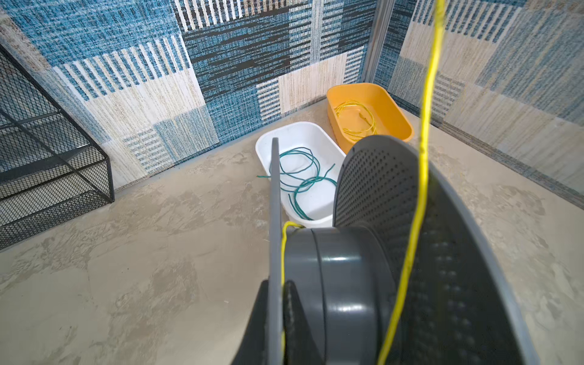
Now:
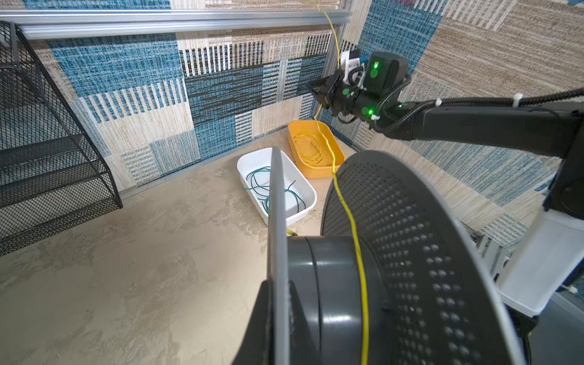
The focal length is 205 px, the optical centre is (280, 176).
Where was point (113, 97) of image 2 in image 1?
[95, 65]
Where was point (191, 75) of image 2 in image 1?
[190, 29]
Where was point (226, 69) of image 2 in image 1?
[237, 18]
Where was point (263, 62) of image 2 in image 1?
[288, 4]
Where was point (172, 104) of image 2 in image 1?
[171, 72]
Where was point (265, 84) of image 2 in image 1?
[294, 38]
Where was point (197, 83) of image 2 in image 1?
[200, 41]
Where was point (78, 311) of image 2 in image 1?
[61, 326]
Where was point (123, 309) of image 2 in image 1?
[106, 330]
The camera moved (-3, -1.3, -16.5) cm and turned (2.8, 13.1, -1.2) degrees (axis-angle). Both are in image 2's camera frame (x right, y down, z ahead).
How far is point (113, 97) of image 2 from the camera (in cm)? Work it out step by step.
In image 1: (95, 65)
Lens distortion: small, but non-square pixels can throw off triangulation
Estimated depth ≈ 45.5 cm
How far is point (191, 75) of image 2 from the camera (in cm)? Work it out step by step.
In image 1: (190, 29)
Lens distortion: small, but non-square pixels can throw off triangulation
Estimated depth ≈ 53.2 cm
